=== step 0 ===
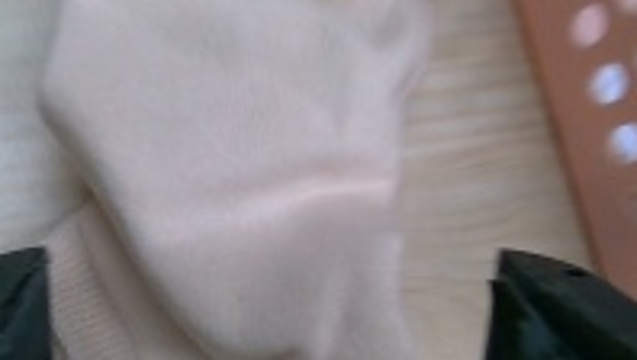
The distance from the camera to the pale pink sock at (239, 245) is 0.139 metres.
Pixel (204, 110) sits 0.139 metres from the camera.
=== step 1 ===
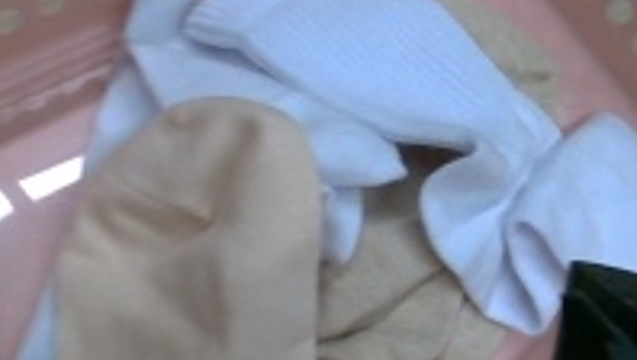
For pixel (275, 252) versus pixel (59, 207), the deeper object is pixel (59, 207).
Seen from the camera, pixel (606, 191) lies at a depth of 0.249 metres.
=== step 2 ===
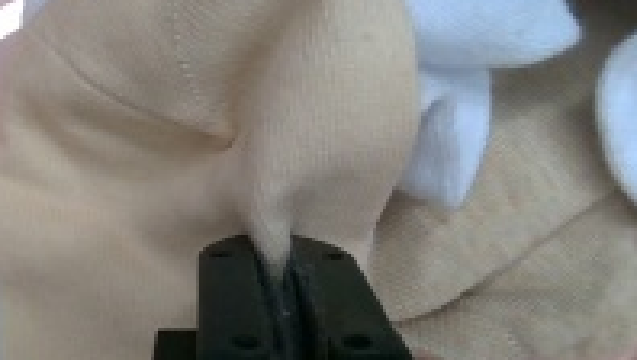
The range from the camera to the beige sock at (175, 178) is 0.094 metres.
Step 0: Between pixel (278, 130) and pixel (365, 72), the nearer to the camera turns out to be pixel (278, 130).
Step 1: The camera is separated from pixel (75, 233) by 0.189 metres.
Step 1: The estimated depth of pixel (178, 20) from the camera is 0.225 metres.
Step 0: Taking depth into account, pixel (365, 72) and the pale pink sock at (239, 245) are 0.052 metres apart.
